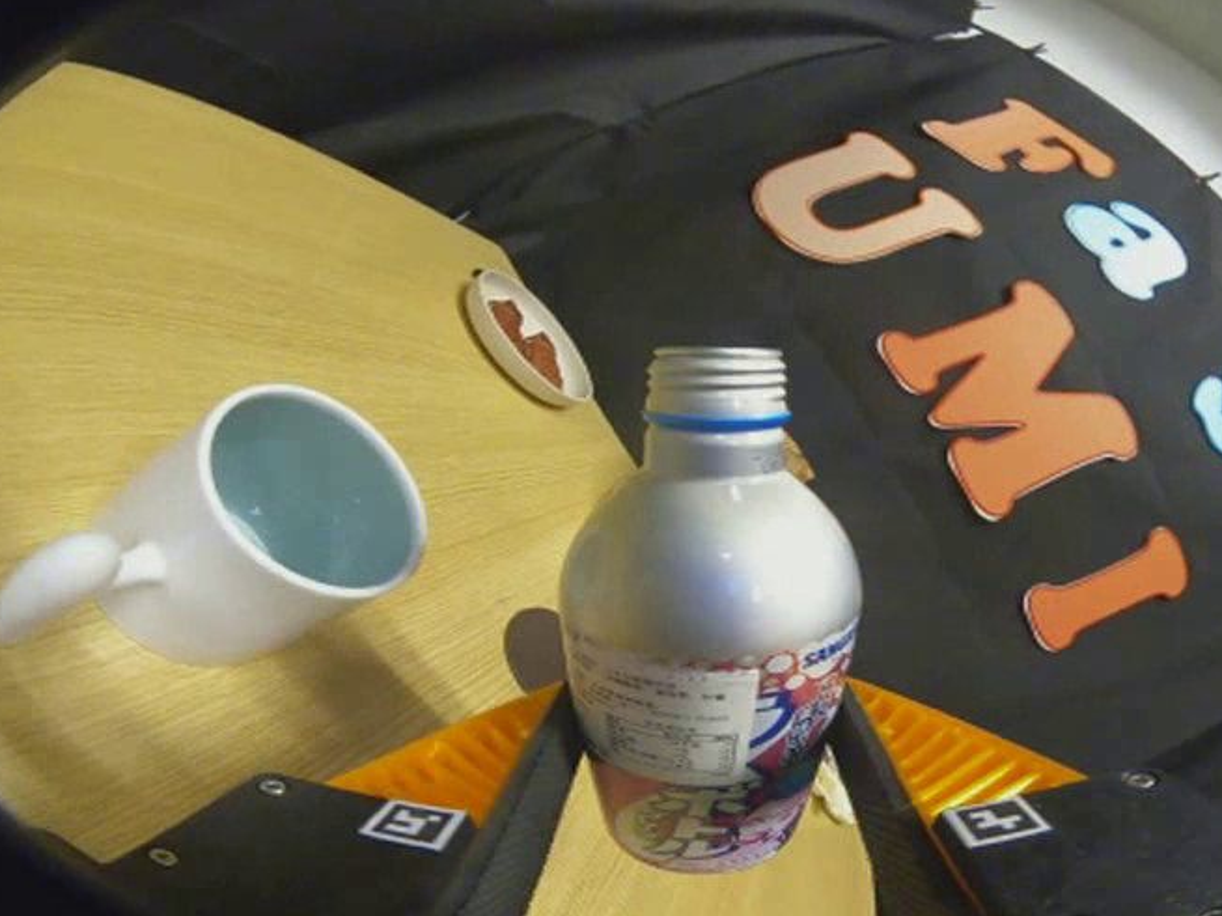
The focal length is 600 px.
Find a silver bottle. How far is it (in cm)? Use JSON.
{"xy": [711, 605], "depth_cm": 10.6}
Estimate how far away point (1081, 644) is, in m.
0.587
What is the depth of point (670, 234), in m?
0.784
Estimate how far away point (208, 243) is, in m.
0.212
